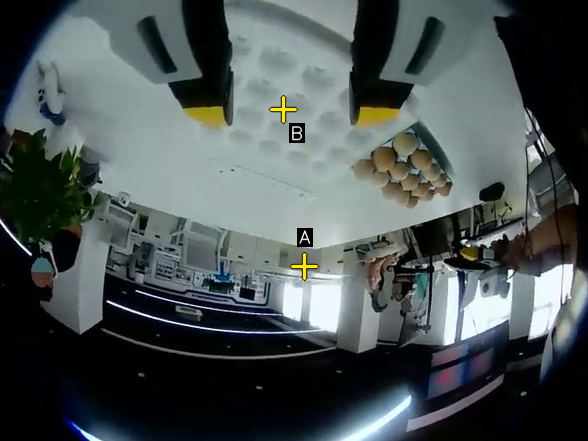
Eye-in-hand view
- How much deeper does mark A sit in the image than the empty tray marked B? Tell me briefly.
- 322 centimetres farther.
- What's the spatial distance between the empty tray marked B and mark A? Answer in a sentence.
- My estimate is 341 centimetres.
